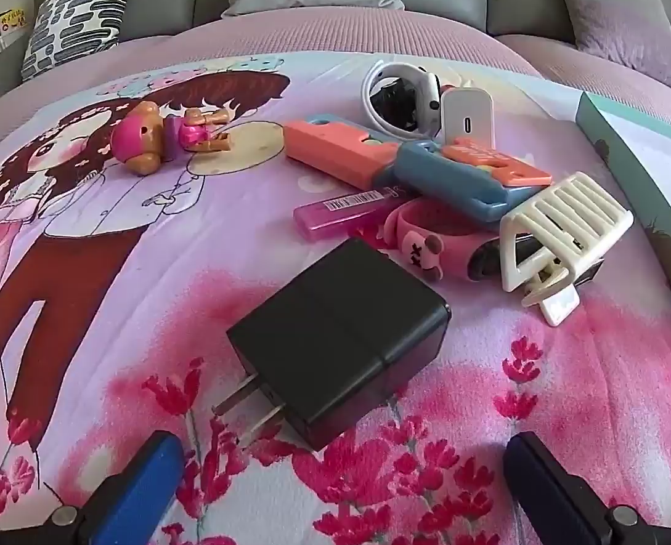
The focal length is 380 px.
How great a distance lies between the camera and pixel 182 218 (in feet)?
0.572

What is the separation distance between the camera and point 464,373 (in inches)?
4.50

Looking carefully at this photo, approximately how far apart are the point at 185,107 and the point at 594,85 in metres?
0.583

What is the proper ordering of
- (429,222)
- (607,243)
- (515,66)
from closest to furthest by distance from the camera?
(607,243)
(429,222)
(515,66)

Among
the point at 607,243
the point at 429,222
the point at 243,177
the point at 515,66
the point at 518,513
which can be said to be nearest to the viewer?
the point at 518,513

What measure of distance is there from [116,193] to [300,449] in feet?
0.616

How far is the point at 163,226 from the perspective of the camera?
0.171 m

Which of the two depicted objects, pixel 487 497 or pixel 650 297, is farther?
pixel 650 297

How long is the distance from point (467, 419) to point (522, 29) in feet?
3.492

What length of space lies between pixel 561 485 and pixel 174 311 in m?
0.137

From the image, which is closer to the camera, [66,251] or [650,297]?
[650,297]

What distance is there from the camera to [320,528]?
0.082 m

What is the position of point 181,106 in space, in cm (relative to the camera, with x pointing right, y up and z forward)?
(-12.5, 14.1, 27.3)

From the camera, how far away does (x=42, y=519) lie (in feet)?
0.242

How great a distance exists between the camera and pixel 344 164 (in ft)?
0.592

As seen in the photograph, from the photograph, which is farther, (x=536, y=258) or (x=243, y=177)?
(x=243, y=177)

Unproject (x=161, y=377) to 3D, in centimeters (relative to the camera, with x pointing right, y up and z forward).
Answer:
(-5.9, -3.4, 11.5)

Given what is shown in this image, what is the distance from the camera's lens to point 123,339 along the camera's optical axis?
0.410 feet

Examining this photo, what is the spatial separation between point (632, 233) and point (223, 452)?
232 millimetres

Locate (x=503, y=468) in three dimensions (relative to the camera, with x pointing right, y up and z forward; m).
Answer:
(0.049, -0.055, 0.091)

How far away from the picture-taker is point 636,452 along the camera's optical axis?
0.088m

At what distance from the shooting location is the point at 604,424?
0.097 m

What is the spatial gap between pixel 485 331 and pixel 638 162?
0.164 meters
